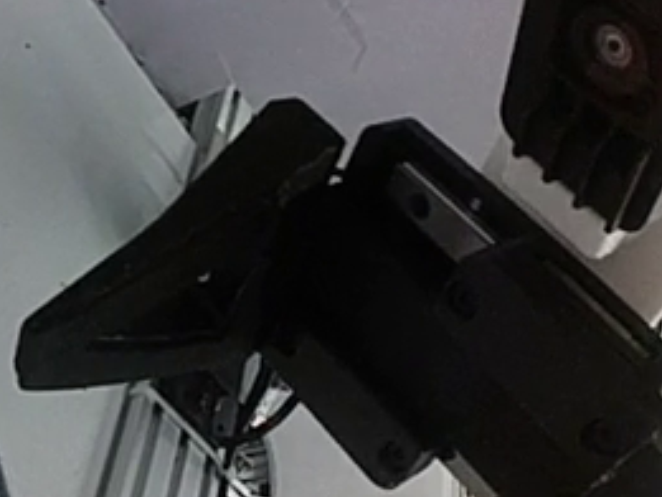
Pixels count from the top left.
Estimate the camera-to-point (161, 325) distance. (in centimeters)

about 17.6 centimeters

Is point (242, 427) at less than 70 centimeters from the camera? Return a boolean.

true

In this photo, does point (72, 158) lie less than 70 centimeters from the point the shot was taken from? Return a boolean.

true

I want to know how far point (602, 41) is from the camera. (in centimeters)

about 13.4 centimeters

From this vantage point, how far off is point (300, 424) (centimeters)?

about 68.4 centimeters

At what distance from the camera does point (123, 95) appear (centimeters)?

about 58.7 centimeters

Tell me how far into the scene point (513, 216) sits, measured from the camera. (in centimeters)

about 18.3 centimeters

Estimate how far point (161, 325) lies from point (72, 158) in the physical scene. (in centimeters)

about 36.5 centimeters

